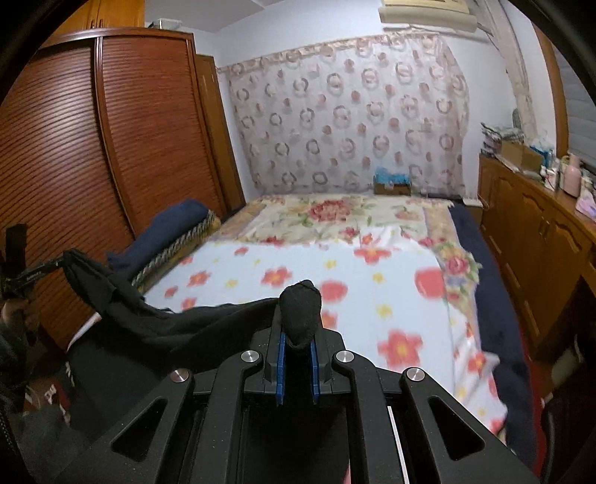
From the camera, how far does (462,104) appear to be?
1213 millimetres

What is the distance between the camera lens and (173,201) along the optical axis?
113.2 cm

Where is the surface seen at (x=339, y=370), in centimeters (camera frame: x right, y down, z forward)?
(1.5, 4.0, 7.2)

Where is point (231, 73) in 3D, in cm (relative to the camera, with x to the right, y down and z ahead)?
(-68.5, -188.6, 179.0)

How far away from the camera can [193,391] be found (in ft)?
0.197

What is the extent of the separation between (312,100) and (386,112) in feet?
2.195

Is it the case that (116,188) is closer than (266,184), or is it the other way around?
(116,188)

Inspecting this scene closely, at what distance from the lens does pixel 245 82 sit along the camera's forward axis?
1806 mm

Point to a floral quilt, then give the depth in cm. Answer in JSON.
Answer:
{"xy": [328, 216], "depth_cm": 106.6}

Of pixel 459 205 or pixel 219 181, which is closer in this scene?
pixel 459 205

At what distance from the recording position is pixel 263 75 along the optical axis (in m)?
1.717

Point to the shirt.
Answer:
[156, 324]

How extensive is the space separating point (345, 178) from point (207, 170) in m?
1.240

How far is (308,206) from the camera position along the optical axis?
122.7cm

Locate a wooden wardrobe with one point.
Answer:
(111, 148)

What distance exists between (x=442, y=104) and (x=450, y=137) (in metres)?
0.291

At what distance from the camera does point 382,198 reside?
1.220m

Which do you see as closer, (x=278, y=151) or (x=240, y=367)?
(x=240, y=367)

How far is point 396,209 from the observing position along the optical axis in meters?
1.043

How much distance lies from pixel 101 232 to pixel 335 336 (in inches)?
44.07
